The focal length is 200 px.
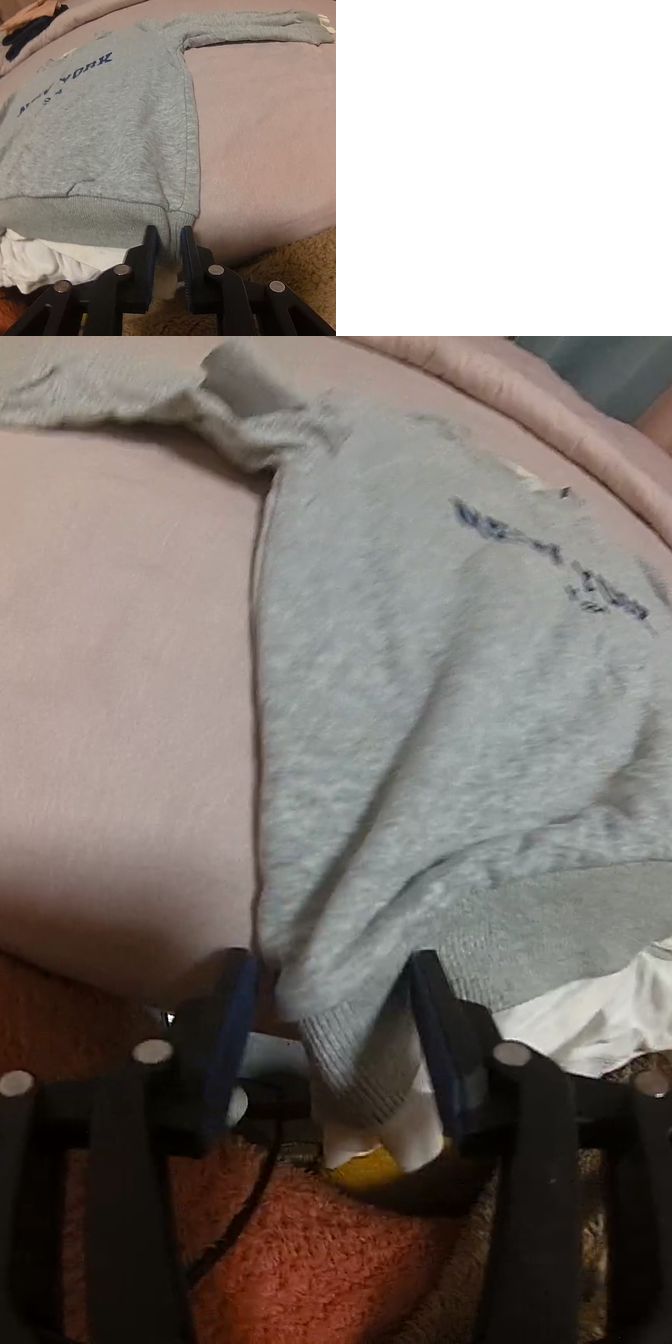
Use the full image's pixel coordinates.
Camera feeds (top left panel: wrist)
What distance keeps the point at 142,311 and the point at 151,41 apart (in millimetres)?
273

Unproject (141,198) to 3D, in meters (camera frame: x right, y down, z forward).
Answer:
(-0.016, 0.018, 0.117)

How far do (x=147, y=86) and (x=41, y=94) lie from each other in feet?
0.615

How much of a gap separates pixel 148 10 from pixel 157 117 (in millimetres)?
390

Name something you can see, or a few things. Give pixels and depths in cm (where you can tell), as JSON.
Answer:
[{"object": "white undershirt", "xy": [30, 264]}, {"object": "pink bed", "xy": [286, 141], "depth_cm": 12.3}, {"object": "tan rug", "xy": [318, 283]}, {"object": "small grey NEW YORK sweatshirt", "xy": [108, 134], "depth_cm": 15.7}]

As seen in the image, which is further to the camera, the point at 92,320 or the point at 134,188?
the point at 134,188

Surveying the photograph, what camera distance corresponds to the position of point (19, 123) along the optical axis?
0.747ft

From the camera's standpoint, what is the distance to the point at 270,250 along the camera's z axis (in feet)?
0.312

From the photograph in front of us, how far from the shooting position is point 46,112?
0.701 feet

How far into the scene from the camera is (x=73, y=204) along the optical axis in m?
0.124

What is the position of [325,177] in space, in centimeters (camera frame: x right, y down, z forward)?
(9.9, 0.4, 9.7)

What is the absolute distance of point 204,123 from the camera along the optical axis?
148 mm

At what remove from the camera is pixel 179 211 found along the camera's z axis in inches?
4.45

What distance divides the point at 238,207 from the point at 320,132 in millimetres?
86

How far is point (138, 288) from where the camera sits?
65 millimetres

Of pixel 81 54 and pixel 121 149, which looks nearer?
pixel 121 149

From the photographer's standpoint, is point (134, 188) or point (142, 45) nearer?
point (134, 188)

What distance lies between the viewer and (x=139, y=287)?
6.6 centimetres
